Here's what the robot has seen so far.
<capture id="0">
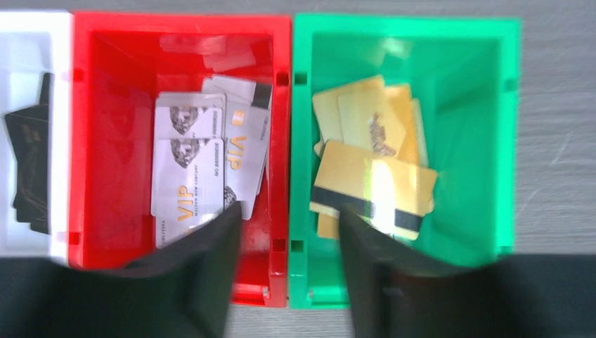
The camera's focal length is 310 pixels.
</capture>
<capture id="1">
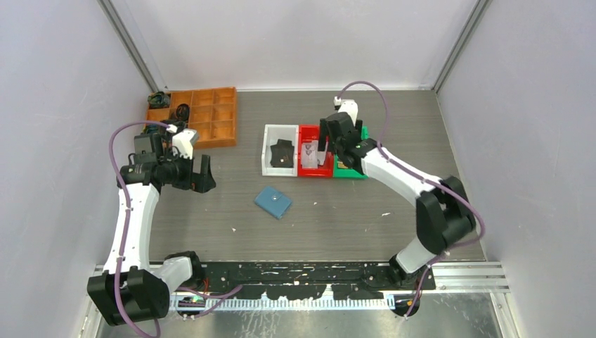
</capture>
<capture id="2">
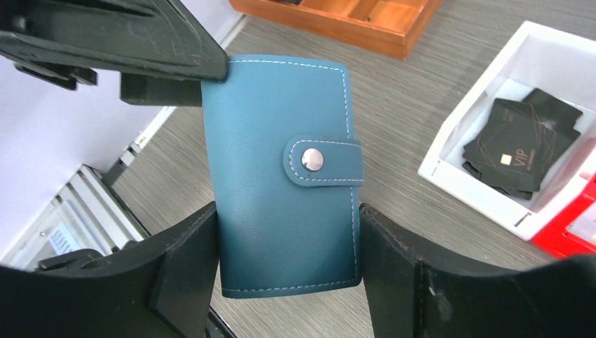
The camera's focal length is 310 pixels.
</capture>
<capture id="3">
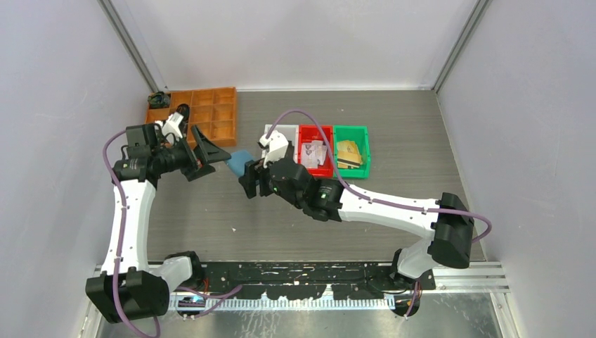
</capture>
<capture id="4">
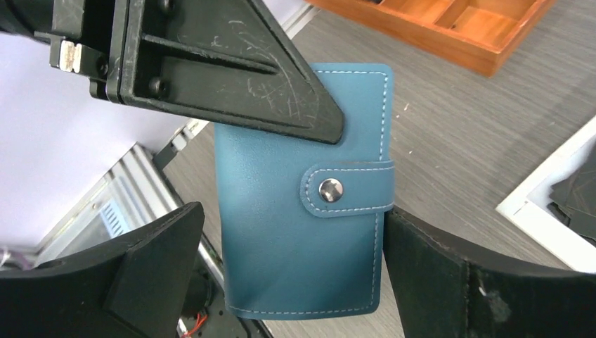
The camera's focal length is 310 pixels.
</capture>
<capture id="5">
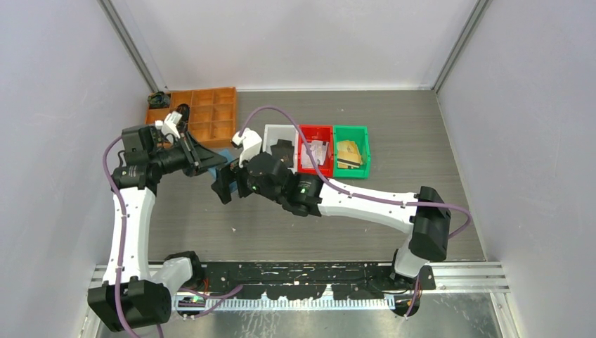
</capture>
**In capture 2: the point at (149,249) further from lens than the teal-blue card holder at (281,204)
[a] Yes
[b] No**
[b]

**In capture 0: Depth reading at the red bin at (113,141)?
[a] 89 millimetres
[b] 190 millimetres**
[b]

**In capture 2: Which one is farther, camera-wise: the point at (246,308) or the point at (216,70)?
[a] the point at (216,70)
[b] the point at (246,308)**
[b]

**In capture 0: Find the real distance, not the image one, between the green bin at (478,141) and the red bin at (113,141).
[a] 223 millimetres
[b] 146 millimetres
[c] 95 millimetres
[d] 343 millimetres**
[a]

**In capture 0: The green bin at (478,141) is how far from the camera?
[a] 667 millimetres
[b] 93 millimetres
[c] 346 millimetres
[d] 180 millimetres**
[d]

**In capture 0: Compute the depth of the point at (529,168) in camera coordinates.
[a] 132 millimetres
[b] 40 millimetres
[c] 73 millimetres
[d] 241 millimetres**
[d]

